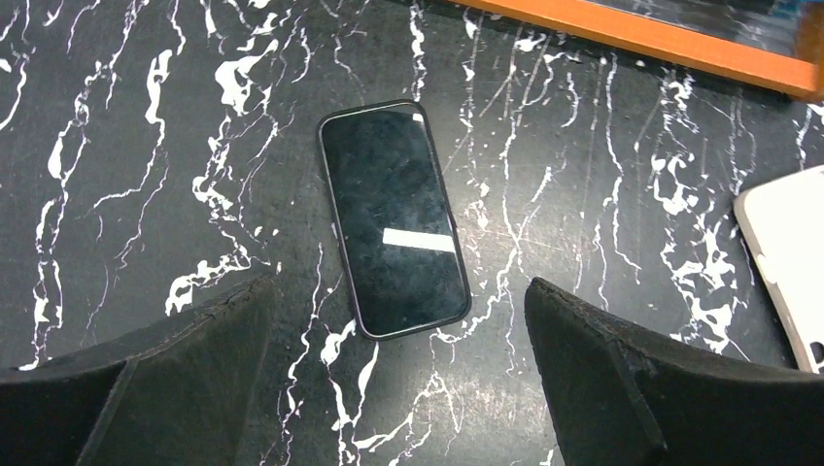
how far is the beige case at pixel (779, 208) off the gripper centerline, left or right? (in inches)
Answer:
10.2 inches to the right
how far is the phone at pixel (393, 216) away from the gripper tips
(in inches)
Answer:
5.0 inches
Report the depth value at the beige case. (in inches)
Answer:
11.2 inches
